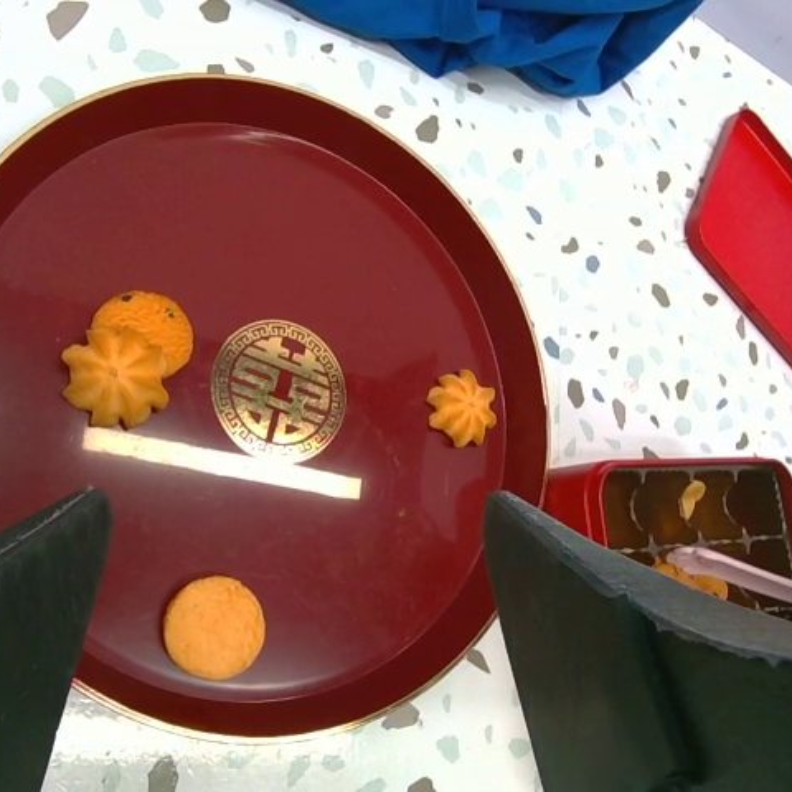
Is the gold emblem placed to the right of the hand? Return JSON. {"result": false}
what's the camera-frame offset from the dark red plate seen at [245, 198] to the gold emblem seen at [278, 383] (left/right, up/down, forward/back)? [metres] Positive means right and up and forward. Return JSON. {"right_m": 0.018, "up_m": -0.093, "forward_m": -0.012}
